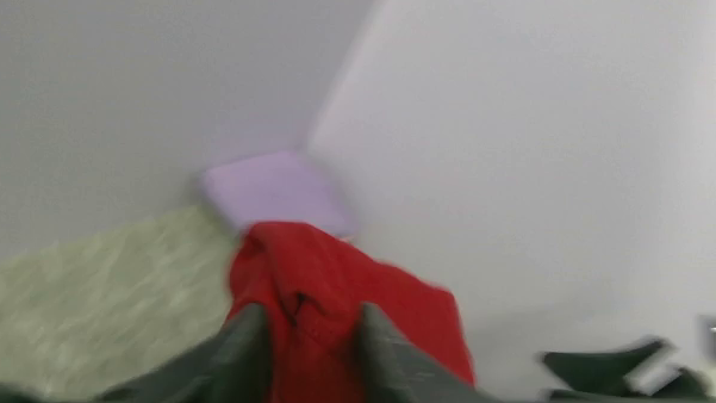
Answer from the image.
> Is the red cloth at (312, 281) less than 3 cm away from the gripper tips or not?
Yes
